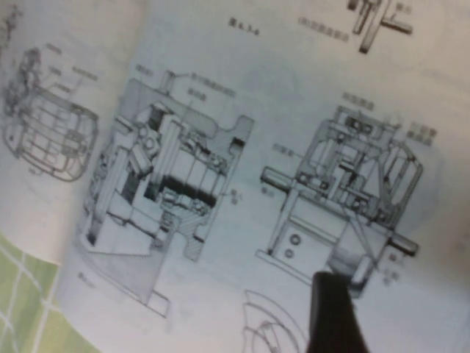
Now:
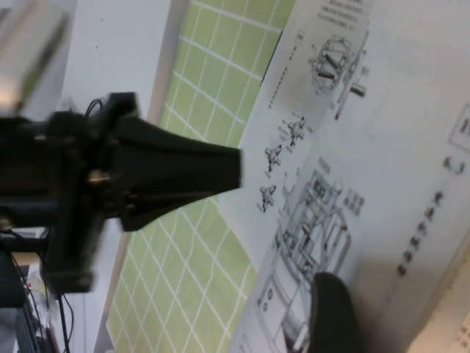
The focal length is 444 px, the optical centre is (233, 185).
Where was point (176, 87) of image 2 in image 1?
out of view
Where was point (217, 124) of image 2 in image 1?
out of view
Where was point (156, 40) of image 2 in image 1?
out of view
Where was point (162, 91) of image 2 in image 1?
out of view
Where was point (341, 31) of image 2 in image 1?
out of view
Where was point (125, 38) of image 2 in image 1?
out of view
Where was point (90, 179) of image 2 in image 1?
out of view
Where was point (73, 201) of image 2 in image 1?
out of view
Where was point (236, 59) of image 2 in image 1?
out of view
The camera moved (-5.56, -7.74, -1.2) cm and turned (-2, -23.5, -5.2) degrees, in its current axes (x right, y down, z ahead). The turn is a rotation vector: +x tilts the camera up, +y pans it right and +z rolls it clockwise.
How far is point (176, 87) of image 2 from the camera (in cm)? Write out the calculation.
Match in image 1: out of view, so can't triangulate
Depth ~ 52.5 cm
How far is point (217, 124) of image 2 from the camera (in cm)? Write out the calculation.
Match in image 1: out of view, so can't triangulate
Depth ~ 42.9 cm
